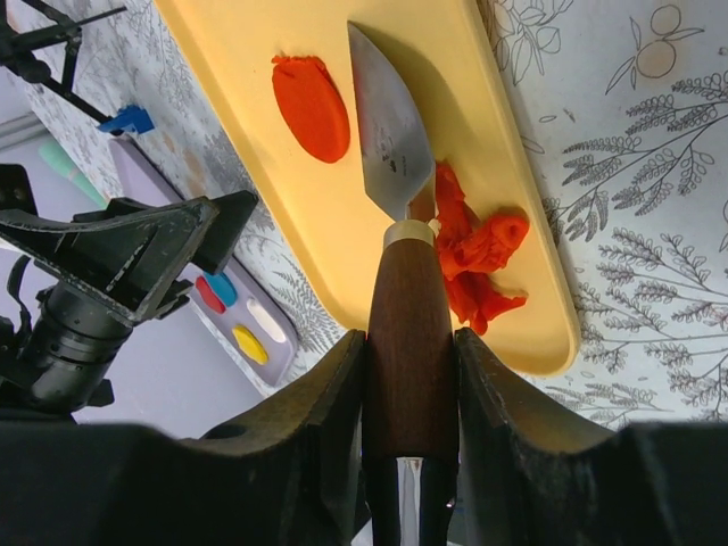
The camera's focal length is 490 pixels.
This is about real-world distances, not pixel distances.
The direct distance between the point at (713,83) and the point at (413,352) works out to 116 mm.
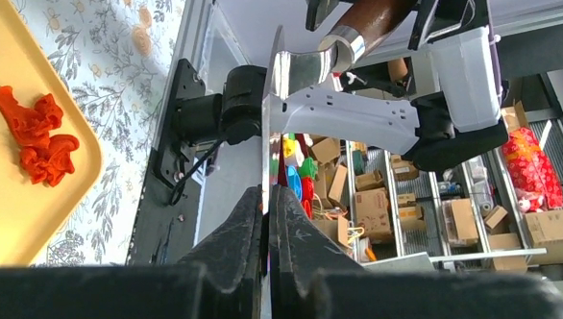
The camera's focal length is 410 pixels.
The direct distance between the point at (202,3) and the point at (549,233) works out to 3642 mm.
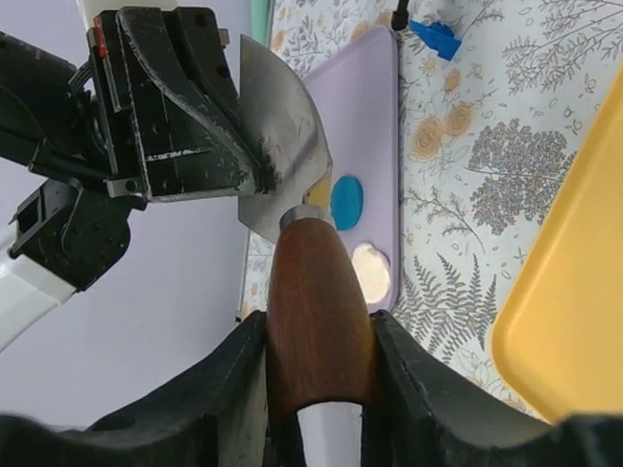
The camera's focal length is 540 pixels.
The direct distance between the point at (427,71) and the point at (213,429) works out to 489 mm.
